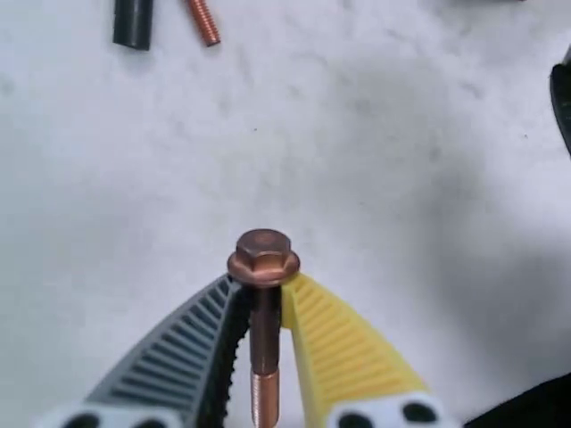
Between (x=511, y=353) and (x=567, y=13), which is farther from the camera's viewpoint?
(x=511, y=353)

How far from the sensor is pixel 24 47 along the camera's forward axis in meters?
0.23

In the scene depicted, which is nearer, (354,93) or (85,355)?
(354,93)

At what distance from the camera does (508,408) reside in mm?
262

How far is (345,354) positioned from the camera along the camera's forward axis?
9.4cm

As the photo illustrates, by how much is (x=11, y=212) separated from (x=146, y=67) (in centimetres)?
12.9

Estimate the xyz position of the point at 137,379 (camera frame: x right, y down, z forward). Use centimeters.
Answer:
(-3.2, 3.5, 8.6)

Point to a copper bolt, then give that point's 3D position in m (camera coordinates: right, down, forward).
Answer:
[263, 266], at (-0.007, 0.014, 0.116)

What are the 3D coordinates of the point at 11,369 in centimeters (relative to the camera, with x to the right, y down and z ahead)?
(-19.6, 10.9, 28.5)

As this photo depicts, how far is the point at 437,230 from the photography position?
23.8 centimetres

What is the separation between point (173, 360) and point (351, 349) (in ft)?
0.14

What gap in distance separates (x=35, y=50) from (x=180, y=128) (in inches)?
3.59

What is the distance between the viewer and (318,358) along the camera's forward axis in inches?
3.72

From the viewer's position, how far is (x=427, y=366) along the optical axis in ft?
0.86

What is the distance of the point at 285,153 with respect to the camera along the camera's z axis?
23.2cm

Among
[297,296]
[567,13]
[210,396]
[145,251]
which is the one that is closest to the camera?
[210,396]

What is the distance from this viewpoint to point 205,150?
0.23m

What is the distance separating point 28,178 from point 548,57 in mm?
303
